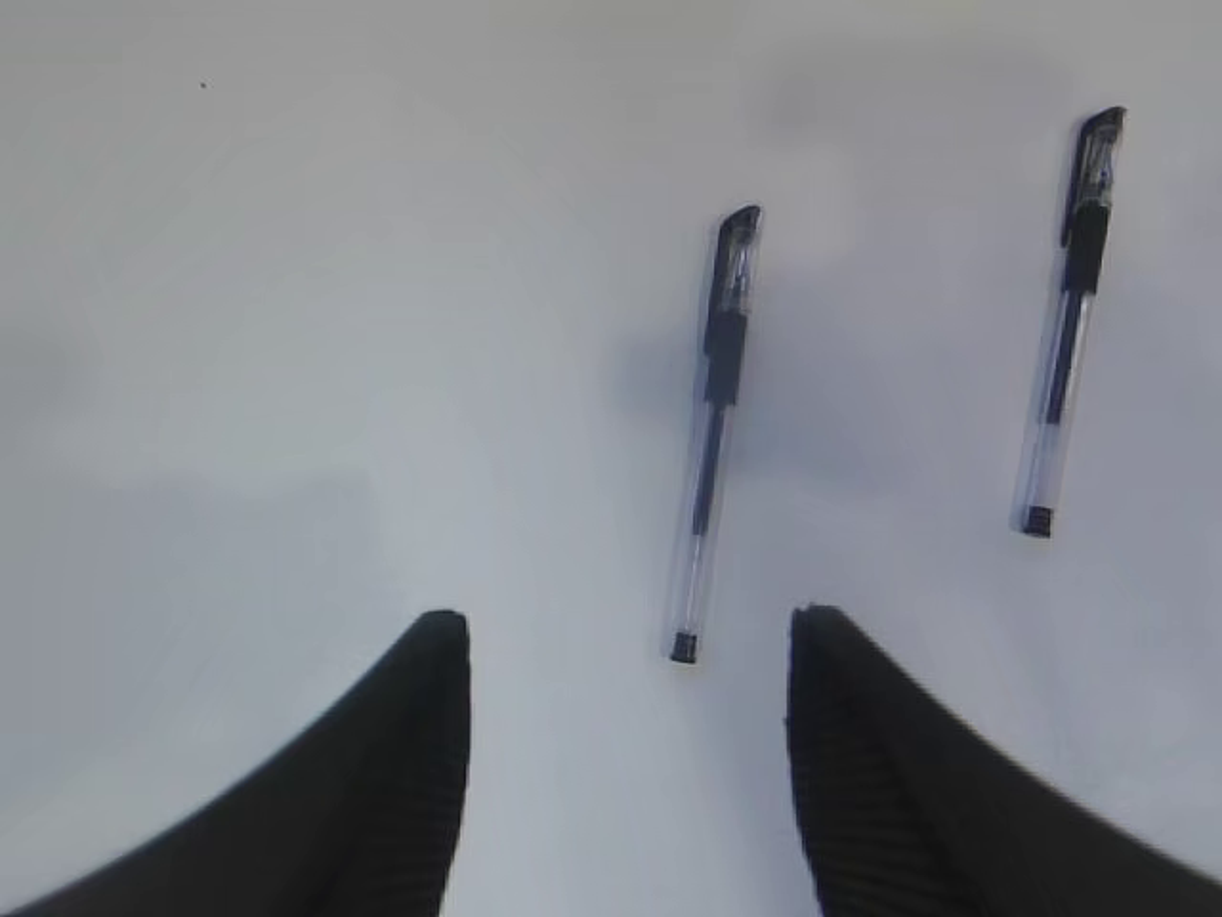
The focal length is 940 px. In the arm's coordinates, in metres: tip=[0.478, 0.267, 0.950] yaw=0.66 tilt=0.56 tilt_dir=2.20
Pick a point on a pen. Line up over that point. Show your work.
Pen: pixel (1089, 209)
Where the gripper would land: (610, 638)
Gap right in the image ≈ 0.160 m
Gap up in the image ≈ 0.142 m
Image right, in the arm's axes = (cos(yaw), sin(yaw)) = (cos(0.66), sin(0.66)) = (0.790, 0.613)
Image up, in the arm's axes = (-sin(yaw), cos(yaw)) = (-0.613, 0.790)
Move = gap right × image right + gap up × image up = 0.160 × (0.790, 0.613) + 0.142 × (-0.613, 0.790) = (0.039, 0.210) m
New position = tip + move = (0.478, 0.267) + (0.039, 0.210) = (0.517, 0.477) m
Length of the move = √(0.039² + 0.210²) = 0.214 m
Lined up before moving (within 0.02 m)? 0.214 ≥ 0.02, so no
